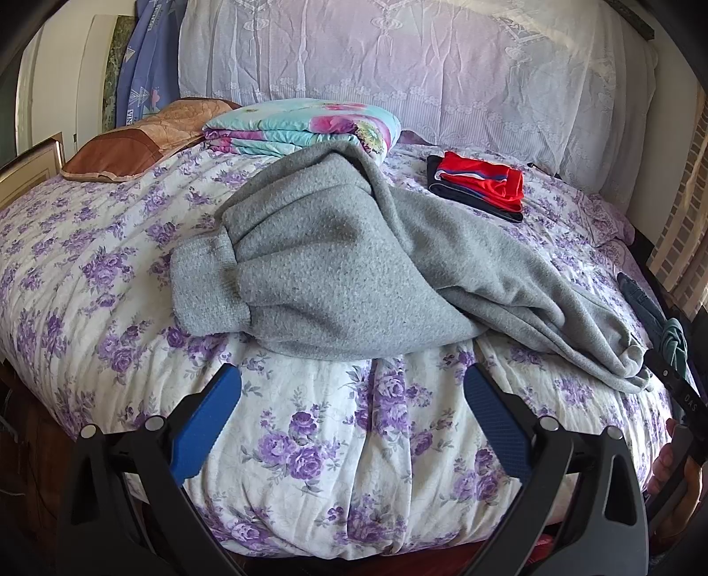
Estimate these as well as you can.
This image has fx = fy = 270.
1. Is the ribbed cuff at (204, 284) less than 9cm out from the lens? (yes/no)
No
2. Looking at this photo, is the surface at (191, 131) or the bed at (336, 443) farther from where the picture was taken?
The surface at (191, 131)
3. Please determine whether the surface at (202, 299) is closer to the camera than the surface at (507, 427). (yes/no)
No
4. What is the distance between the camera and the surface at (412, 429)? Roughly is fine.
17cm
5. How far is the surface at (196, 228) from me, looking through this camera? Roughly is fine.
29cm
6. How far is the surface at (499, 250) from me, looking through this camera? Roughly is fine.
22cm
